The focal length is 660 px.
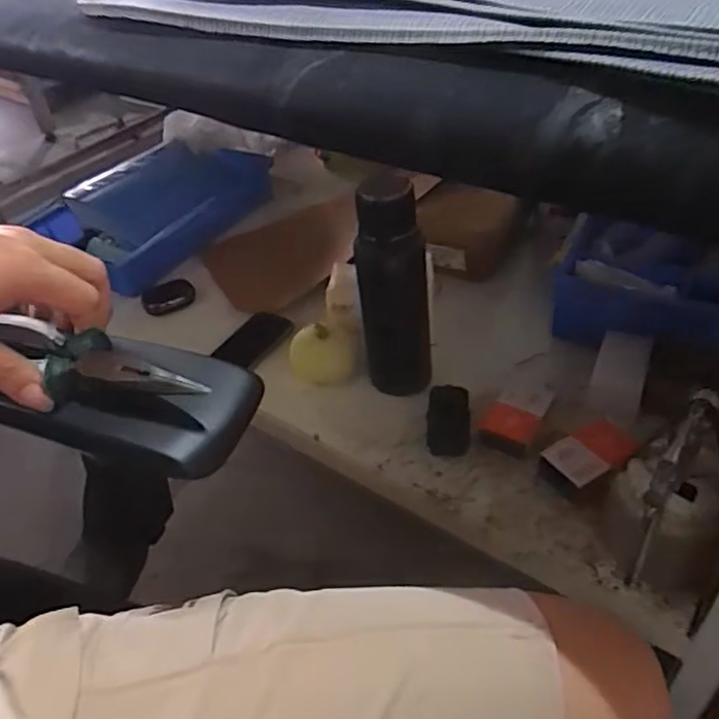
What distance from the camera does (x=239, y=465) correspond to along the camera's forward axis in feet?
3.130

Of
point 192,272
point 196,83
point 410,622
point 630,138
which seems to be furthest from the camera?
point 192,272

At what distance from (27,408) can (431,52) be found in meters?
0.310

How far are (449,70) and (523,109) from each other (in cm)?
5.6

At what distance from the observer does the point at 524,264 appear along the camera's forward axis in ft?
3.463

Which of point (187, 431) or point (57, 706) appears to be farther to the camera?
point (187, 431)

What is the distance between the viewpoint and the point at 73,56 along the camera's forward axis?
0.521 meters

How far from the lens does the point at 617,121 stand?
30.1cm

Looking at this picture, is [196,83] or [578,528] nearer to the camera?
[196,83]

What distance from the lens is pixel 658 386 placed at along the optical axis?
2.716 feet

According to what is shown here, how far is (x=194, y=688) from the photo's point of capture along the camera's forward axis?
13.11 inches

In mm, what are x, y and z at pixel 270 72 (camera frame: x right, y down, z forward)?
(-56, -179, 412)

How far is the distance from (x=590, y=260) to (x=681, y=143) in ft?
2.045

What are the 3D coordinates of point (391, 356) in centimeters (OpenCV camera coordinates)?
(4.3, -0.3, 87.3)

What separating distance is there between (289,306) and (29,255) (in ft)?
2.254

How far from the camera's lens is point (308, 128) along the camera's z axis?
405 millimetres

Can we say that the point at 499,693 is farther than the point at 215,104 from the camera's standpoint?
No

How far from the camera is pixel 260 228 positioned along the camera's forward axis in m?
1.250

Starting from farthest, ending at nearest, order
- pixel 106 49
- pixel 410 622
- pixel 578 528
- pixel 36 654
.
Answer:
pixel 578 528 → pixel 106 49 → pixel 410 622 → pixel 36 654

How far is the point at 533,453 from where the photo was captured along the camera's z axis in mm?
802

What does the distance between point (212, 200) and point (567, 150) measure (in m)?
1.020

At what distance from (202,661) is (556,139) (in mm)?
316

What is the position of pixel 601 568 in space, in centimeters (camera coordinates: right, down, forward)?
(25.0, 21.6, 68.3)
